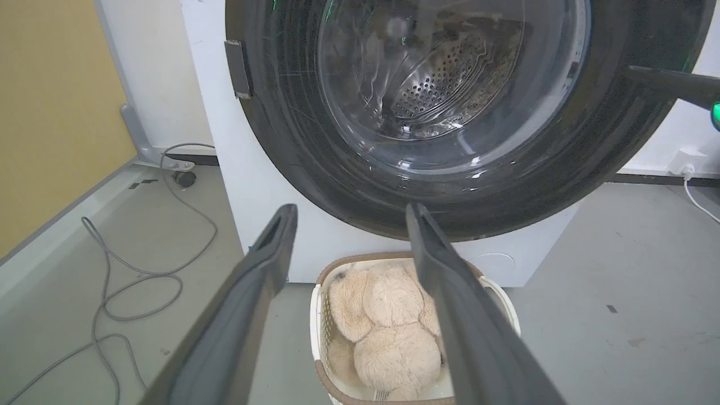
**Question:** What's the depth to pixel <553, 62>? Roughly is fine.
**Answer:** About 348 mm.

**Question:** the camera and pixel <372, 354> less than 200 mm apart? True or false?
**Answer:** False.

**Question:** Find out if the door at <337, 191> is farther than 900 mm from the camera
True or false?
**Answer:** False.

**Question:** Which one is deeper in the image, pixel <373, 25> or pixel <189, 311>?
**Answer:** Pixel <189, 311>.

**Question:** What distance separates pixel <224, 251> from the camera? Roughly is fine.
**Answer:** About 716 mm.

